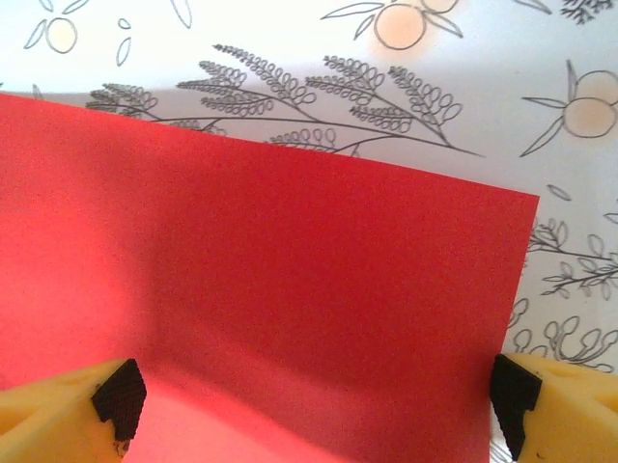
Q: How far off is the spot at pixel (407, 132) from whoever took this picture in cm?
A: 9.1
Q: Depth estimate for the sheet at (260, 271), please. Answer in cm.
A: 9.9
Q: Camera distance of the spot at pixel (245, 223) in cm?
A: 9.8
